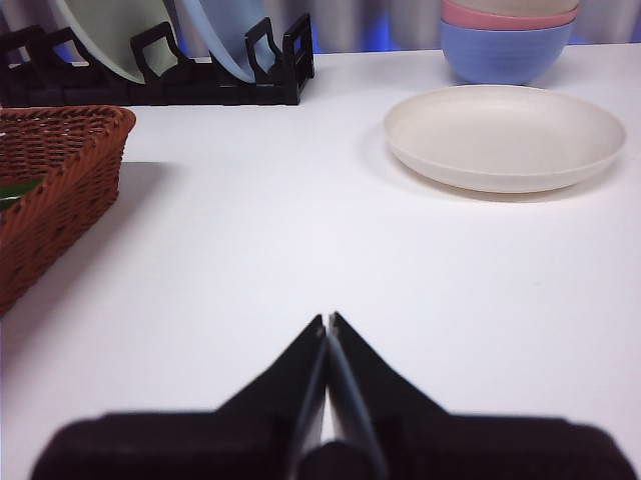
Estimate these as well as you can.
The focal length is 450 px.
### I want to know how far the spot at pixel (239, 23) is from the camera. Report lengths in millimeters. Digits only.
588

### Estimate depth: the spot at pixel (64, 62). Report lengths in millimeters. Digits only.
661

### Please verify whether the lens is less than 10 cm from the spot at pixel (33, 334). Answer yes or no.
No

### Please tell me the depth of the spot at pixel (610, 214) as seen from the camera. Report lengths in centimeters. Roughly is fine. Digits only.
33

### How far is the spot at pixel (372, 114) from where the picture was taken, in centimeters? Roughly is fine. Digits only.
51

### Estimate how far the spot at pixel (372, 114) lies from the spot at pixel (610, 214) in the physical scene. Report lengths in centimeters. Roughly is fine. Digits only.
27

